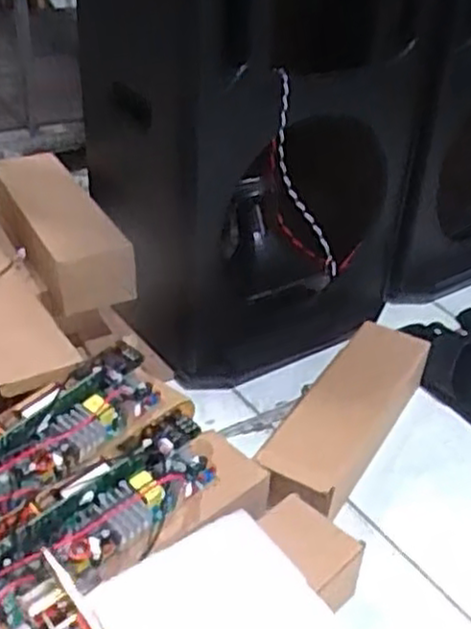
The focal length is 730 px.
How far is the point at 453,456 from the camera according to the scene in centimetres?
87.5

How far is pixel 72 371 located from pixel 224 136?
1.789 ft

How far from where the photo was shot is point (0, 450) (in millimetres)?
697

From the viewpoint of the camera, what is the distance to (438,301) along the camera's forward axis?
115.8cm

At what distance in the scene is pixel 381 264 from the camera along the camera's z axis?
1043mm

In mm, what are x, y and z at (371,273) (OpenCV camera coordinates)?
(193, -58, 1031)

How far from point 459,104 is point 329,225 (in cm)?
27.8

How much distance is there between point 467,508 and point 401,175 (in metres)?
0.444

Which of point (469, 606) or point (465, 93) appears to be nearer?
point (469, 606)

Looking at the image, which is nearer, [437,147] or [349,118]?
[349,118]

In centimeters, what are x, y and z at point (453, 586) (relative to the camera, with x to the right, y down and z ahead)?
(21.9, 27.3, 72.3)

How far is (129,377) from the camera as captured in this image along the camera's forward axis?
2.651ft

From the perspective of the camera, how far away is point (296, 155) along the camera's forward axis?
841 mm

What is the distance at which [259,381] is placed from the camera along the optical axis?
3.279 feet

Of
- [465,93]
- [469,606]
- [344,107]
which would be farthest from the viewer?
[465,93]

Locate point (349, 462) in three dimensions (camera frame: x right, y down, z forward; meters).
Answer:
(0.122, 0.158, 0.775)

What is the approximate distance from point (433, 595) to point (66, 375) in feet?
1.405

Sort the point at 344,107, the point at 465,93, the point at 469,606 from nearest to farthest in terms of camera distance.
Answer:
the point at 469,606 < the point at 344,107 < the point at 465,93

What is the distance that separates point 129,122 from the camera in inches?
47.21

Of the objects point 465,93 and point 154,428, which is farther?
point 465,93

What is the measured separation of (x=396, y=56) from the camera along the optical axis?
903mm

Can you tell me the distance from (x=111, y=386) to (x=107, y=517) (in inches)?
7.00

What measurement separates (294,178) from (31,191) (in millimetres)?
354
